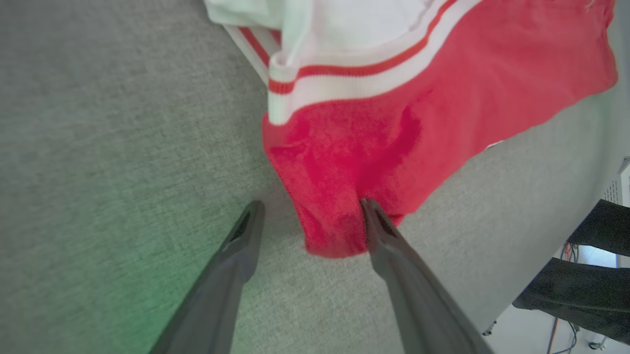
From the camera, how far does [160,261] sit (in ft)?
0.361

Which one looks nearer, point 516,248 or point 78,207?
point 78,207

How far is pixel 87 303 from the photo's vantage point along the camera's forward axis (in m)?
0.099

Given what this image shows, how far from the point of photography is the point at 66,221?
0.322 ft

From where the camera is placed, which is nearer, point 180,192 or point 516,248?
point 180,192

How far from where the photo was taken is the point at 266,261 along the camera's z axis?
128 mm

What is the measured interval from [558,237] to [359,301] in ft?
1.022

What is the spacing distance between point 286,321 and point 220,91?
12.7cm

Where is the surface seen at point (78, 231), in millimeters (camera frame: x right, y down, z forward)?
(-101, 28, 99)

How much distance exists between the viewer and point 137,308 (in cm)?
10.6

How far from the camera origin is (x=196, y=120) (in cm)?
11.5

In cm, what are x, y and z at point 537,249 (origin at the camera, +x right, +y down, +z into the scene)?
(25.1, 9.3, 26.1)

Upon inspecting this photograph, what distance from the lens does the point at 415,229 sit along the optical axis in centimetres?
17.2

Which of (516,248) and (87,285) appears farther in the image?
(516,248)

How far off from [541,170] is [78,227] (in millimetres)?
376

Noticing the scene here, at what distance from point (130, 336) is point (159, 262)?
3.4 cm

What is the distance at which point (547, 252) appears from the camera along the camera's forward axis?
27.8 centimetres

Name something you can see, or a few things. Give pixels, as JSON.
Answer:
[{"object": "garment", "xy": [393, 122]}]
